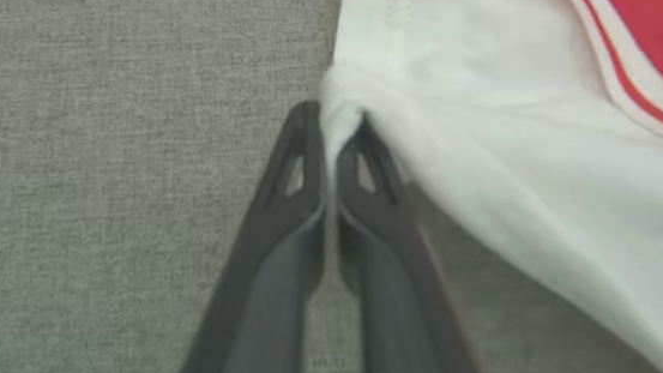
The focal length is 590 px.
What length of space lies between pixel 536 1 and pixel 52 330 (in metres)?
0.15

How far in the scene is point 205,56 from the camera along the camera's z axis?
0.16 metres

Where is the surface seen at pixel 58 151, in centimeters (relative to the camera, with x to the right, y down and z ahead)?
(-7.0, -0.9, 14.7)

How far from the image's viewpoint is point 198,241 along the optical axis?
14.5 cm

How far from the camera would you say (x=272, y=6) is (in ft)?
0.53

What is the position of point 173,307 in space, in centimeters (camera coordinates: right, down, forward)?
(-3.7, 2.8, 14.1)

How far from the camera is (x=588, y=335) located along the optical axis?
0.15m

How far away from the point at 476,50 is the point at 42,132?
0.12 m

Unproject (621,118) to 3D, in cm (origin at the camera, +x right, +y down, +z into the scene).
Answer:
(7.5, -1.8, 15.3)

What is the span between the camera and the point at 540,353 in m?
0.15

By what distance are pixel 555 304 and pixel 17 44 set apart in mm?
156

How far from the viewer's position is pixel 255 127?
0.15 m

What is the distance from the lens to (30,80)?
0.15 metres

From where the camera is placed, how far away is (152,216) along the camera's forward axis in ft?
0.48

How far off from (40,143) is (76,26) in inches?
1.37

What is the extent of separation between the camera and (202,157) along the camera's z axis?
15.0 centimetres
